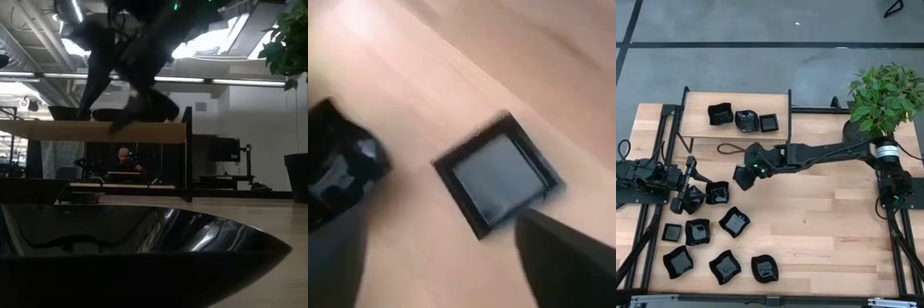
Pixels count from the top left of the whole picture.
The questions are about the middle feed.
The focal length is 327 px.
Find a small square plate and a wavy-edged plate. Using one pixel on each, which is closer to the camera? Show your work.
Small square plate: pixel (499, 174), depth ≈ 22.2 cm
Wavy-edged plate: pixel (329, 173), depth ≈ 25.5 cm
Depths: 22.2 < 25.5
Closer to the camera: small square plate
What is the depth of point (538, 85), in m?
0.24
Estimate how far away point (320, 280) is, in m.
0.06
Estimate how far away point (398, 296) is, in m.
0.23
